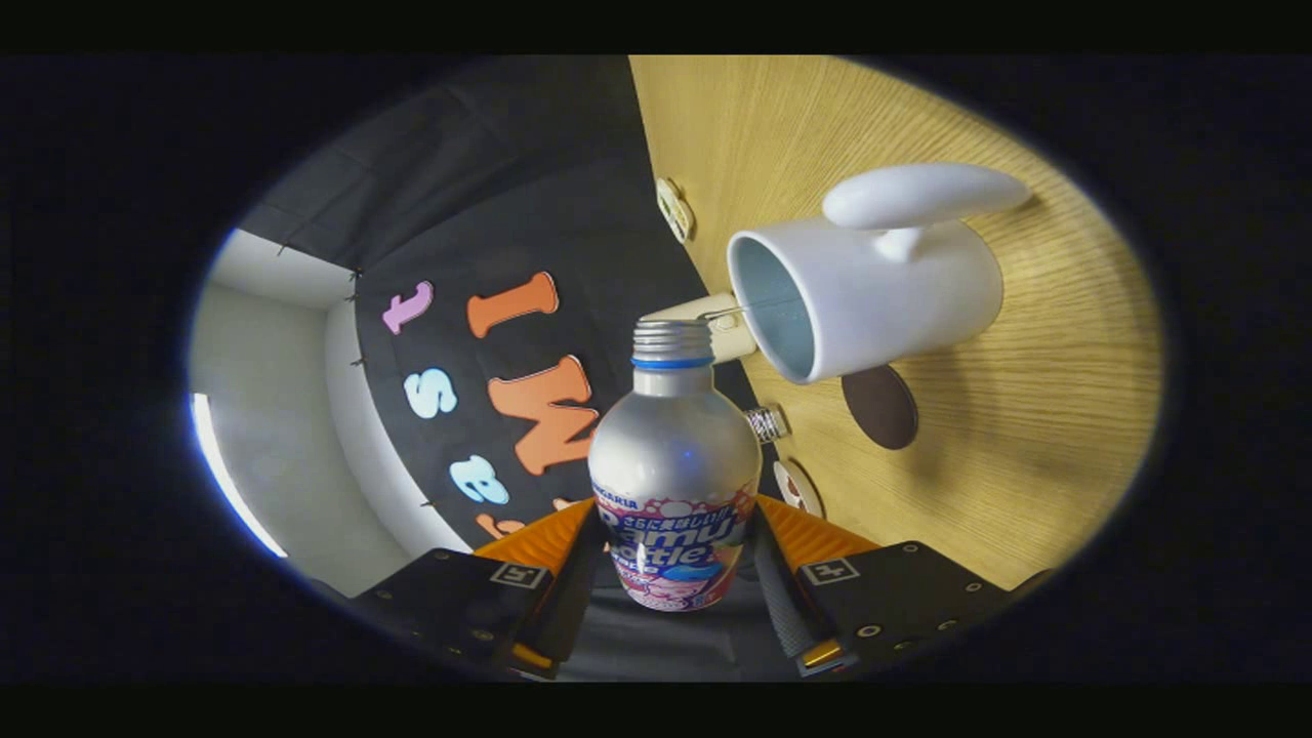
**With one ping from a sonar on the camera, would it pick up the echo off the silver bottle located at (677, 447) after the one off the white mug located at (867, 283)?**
yes

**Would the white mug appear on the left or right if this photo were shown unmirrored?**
right

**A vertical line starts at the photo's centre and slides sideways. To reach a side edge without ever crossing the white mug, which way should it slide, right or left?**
left

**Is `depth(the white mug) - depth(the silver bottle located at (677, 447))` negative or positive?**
negative

